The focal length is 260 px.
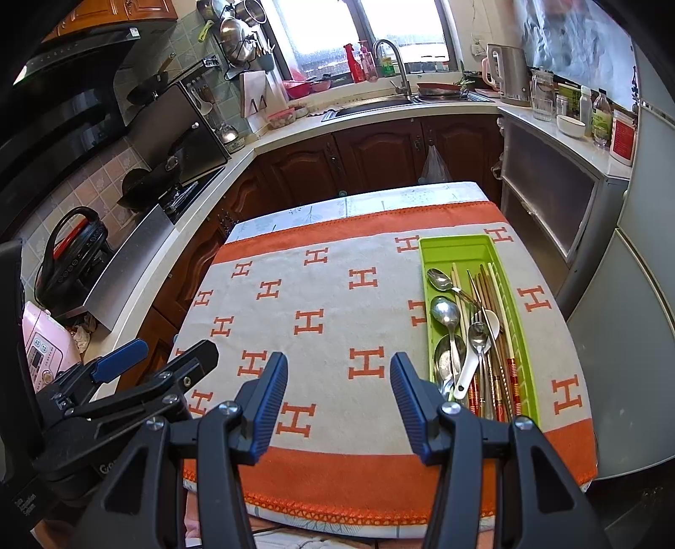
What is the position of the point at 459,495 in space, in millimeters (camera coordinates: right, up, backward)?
(28, -48, -41)

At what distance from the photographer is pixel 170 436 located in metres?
0.06

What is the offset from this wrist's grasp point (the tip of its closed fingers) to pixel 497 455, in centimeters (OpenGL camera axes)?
(5.1, -1.7, 7.0)

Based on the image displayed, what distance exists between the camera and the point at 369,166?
101.7cm

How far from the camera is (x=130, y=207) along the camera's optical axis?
66.0 cm

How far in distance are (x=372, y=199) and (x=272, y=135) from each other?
0.80 metres

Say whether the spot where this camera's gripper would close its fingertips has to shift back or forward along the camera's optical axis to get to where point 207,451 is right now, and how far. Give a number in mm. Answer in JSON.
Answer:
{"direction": "back", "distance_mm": 72}

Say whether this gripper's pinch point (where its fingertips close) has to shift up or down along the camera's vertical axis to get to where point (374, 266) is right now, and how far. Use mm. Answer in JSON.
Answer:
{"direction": "up", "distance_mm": 77}

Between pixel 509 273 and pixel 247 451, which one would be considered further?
pixel 509 273

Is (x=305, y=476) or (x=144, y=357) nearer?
(x=144, y=357)

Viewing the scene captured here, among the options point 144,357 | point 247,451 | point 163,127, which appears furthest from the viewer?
point 163,127

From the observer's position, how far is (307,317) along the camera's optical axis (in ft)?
1.31

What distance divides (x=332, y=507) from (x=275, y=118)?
1.51m

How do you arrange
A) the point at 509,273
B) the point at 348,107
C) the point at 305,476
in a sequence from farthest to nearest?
the point at 348,107 → the point at 509,273 → the point at 305,476

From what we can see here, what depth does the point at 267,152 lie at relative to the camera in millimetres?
978

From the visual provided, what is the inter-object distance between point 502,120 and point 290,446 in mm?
1245

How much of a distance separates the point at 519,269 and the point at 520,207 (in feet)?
2.48

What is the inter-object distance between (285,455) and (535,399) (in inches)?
11.40

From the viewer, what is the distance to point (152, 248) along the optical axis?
20.61 inches

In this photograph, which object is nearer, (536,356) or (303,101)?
(536,356)

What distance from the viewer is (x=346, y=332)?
14.23 inches

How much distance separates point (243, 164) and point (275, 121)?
1.578 ft

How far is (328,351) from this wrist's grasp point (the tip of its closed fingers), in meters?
0.23

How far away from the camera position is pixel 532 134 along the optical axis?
1.866ft

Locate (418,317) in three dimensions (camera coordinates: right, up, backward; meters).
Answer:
(0.111, -0.037, -0.344)

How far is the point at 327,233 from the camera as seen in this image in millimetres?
530

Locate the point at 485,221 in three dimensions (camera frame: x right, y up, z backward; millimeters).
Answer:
(288, 136, -431)
